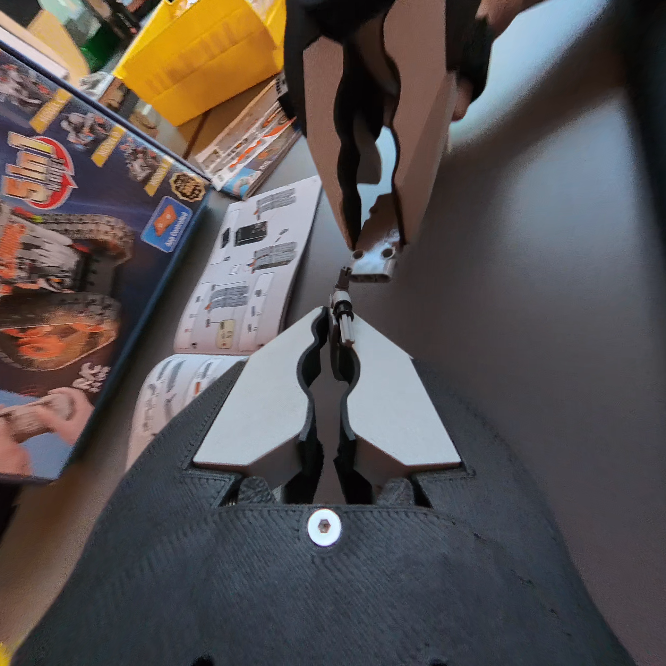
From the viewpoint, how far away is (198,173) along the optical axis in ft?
0.978

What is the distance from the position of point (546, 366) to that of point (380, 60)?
179 mm

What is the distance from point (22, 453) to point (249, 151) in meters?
0.374

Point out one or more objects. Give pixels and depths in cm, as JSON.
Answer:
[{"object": "dark table", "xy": [540, 324], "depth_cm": 14.0}, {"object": "block", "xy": [375, 260], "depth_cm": 13.5}, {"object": "thin grey-and-black axle pin", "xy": [341, 317], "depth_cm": 11.5}, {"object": "blue toy box", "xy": [72, 252], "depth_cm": 24.0}]

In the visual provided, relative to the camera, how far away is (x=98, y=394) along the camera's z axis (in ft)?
0.806

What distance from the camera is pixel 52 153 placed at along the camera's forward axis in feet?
0.774

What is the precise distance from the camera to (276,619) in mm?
40

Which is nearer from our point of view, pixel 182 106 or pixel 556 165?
pixel 556 165

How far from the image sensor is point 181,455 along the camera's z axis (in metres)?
0.067

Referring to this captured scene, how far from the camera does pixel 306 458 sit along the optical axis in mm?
78

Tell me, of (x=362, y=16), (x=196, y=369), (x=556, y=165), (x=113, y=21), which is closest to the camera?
(x=362, y=16)

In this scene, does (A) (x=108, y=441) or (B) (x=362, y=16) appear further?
(A) (x=108, y=441)

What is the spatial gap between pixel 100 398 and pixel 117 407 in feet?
0.109

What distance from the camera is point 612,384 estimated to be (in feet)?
0.391

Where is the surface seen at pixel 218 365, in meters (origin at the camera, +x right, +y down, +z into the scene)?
(-0.089, 0.025, 0.217)

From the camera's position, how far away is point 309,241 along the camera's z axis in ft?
0.791

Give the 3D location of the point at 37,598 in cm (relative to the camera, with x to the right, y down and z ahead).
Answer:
(-24.3, 21.8, 22.9)

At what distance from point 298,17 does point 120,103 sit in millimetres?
1981
